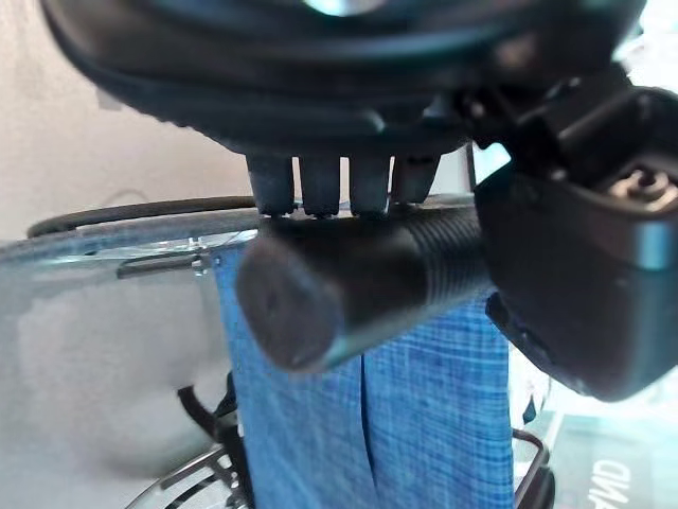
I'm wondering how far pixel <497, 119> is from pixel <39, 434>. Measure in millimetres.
Straight line: 902 mm.
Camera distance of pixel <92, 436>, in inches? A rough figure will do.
26 in.
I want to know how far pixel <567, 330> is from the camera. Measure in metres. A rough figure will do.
Pixel <567, 330> sits about 0.06 m away.
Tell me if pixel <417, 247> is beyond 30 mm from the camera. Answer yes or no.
Yes.
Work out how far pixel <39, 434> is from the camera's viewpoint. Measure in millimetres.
608 mm, roughly.
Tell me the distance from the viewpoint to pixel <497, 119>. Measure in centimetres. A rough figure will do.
Maybe 5 cm.
